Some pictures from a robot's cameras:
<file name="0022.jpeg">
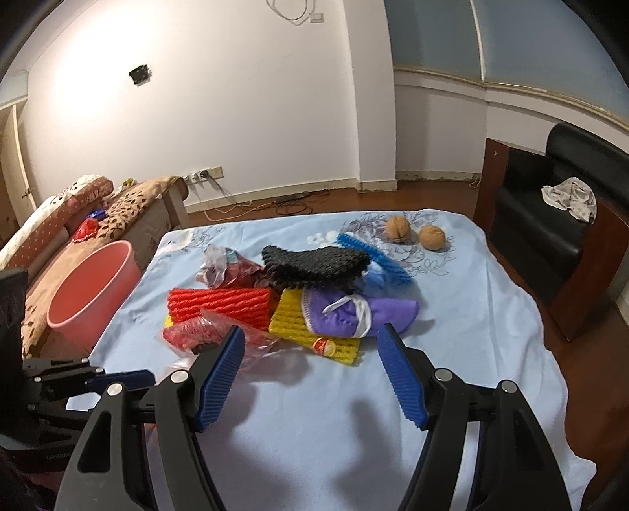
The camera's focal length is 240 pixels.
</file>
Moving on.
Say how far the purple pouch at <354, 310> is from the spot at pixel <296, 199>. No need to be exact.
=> ~63 inches
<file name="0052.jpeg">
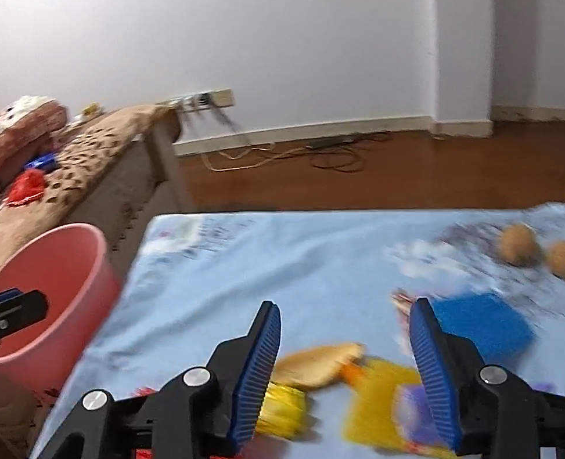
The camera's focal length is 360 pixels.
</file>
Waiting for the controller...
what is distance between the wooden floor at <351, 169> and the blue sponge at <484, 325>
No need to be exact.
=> Estimated: 52 inches.
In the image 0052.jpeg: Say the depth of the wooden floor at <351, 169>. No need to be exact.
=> Approximately 58 inches.
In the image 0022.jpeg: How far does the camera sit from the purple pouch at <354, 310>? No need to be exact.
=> 7 inches.
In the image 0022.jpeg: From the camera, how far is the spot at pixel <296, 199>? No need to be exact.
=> About 67 inches from the camera.
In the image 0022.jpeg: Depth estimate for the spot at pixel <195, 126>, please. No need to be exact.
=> It's roughly 54 inches from the lens.
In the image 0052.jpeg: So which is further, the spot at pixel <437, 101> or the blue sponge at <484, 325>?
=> I'd go with the spot at pixel <437, 101>.
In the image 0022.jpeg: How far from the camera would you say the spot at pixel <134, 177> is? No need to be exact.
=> I'd estimate 60 inches.
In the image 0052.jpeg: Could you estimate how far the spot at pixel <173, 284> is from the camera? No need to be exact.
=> Close to 14 inches.
